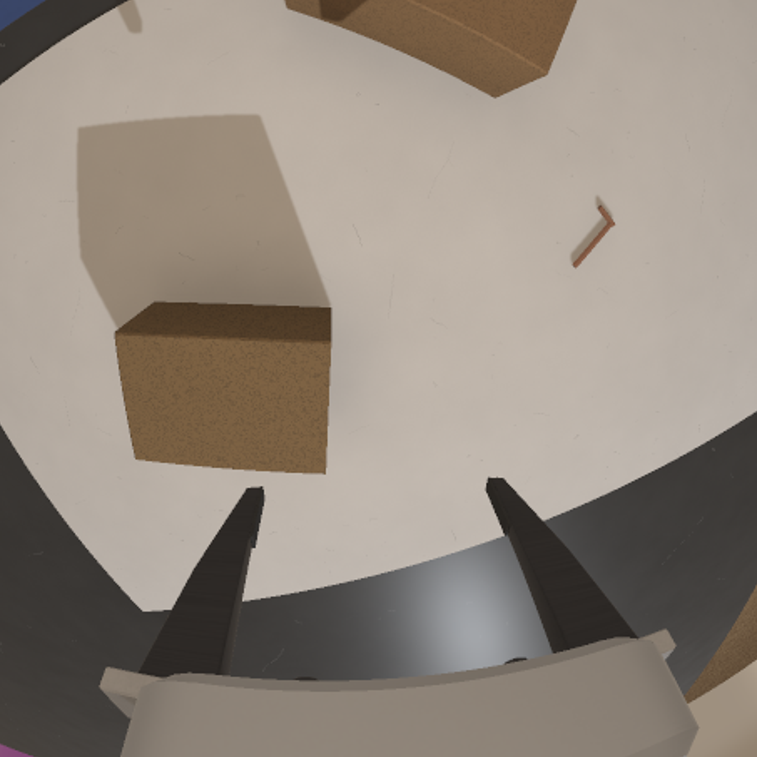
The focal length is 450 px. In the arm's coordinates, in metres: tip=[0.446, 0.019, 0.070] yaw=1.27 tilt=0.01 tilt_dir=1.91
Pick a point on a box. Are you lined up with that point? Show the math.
Box: pixel (228, 385)
Going straight down, the gripper lands at: (360, 375)
Error right in the picture ≈ -0.054 m
Error up in the picture ≈ 0.018 m, ignoring height (the point only appears below the landing spot because of the viewpoint)
Picture right, in the arm's axes = (cos(yaw), sin(yaw)) = (cos(1.27), sin(1.27)) = (0.296, 0.955)
Picture up, in the arm's axes = (-sin(yaw), cos(yaw)) = (-0.955, 0.296)
Move = error right × picture right + error up × picture up = -0.054 × (0.296, 0.955) + 0.018 × (-0.955, 0.296) = (-0.033, -0.046) m
New position = tip + move = (0.446, 0.019) + (-0.033, -0.046) = (0.413, -0.027) m
Distance to move = √((-0.033)² + (-0.046)²) = 0.057 m
Lined up (within 0.02 m)? 0.057 ≥ 0.02, so no
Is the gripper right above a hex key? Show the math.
Hex key: pixel (597, 239)
Going straight down, the gripper lands at: (360, 375)
Error right in the picture ≈ 0.117 m
Error up in the picture ≈ 0.069 m
Picture right, in the arm's axes = (cos(yaw), sin(yaw)) = (cos(1.27), sin(1.27)) = (0.296, 0.955)
Picture up, in the arm's axes = (-sin(yaw), cos(yaw)) = (-0.955, 0.296)
Move = error right × picture right + error up × picture up = 0.117 × (0.296, 0.955) + 0.069 × (-0.955, 0.296) = (-0.031, 0.132) m
New position = tip + move = (0.446, 0.019) + (-0.031, 0.132) = (0.415, 0.151) m
Distance to move = √((-0.031)² + 0.132²) = 0.136 m
Lined up (within 0.02 m)? 0.136 ≥ 0.02, so no
